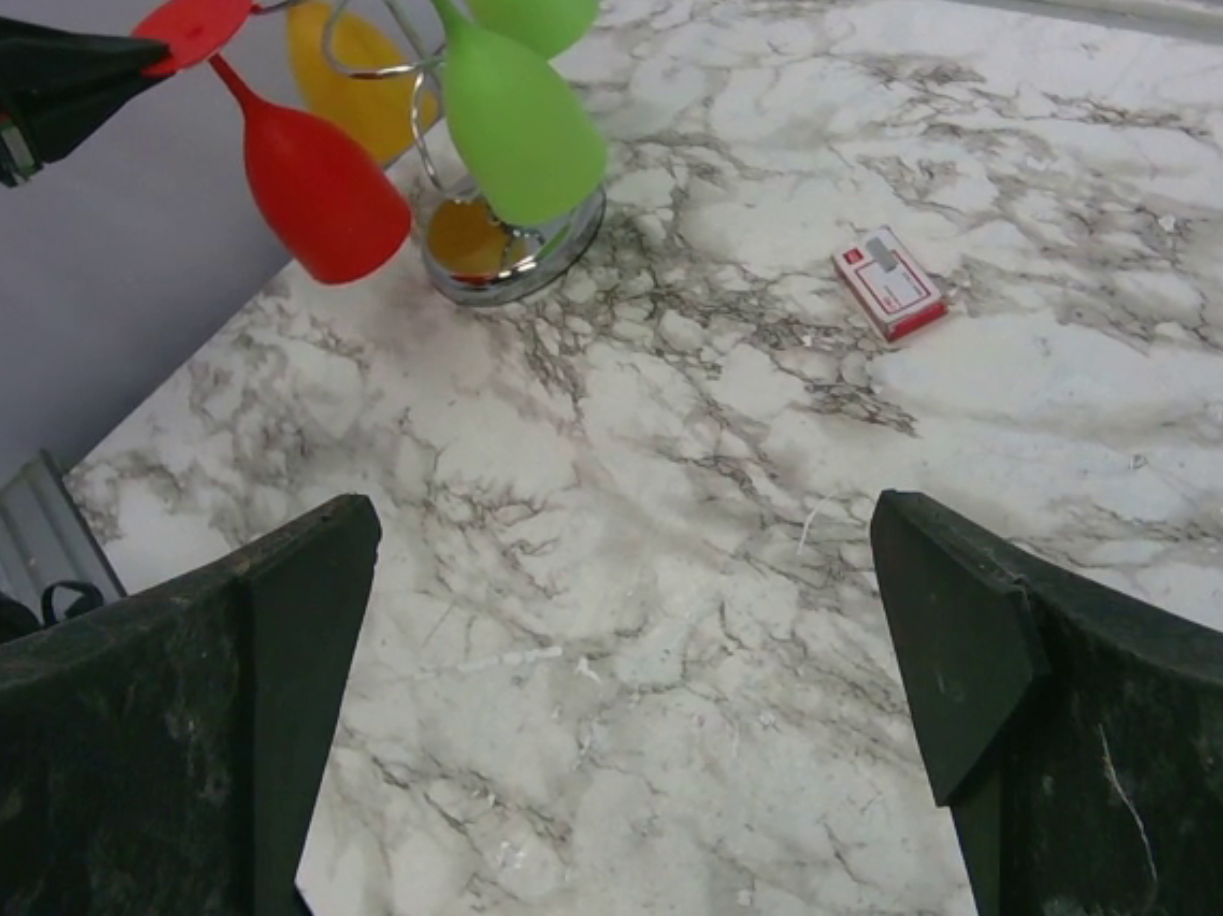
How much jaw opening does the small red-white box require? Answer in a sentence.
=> The small red-white box is roughly 0.039 m across.
